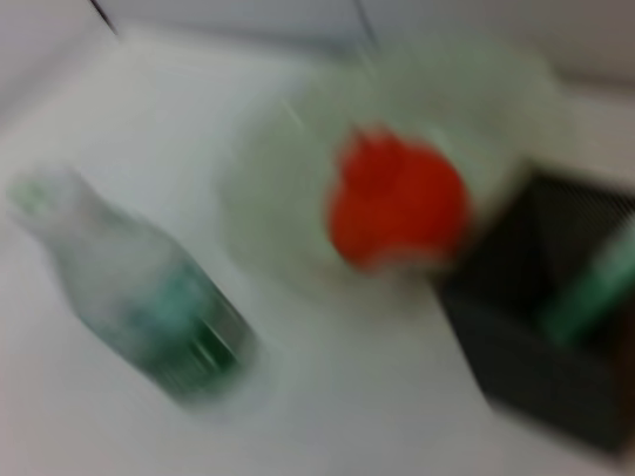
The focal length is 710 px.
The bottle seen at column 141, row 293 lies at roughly 343 mm from the camera.
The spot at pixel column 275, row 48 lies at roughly 627 mm from the camera.
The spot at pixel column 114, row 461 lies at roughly 397 mm from the camera.
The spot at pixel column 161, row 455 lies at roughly 385 mm from the camera.
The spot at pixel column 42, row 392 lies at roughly 451 mm from the camera.
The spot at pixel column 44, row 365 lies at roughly 466 mm from the camera.
